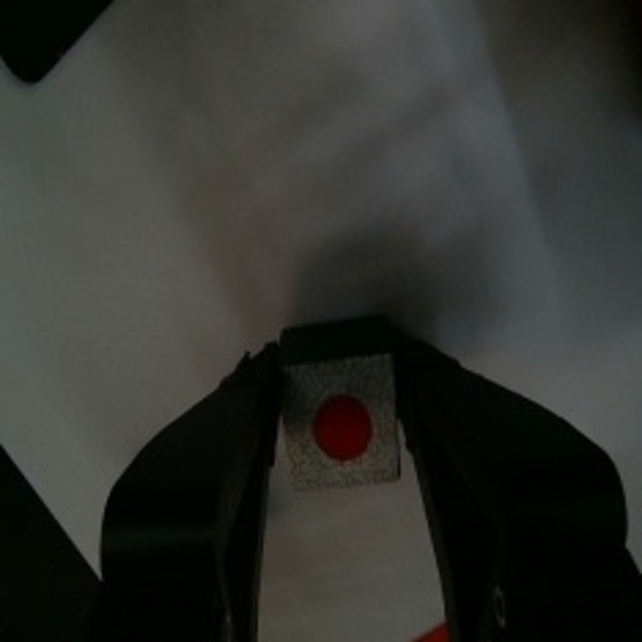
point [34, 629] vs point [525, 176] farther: point [34, 629]
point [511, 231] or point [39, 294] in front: point [511, 231]
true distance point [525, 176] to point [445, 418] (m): 0.06
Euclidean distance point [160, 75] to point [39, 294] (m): 0.08
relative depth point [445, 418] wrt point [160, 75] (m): -0.03
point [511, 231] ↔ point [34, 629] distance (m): 0.29
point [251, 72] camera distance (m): 0.12
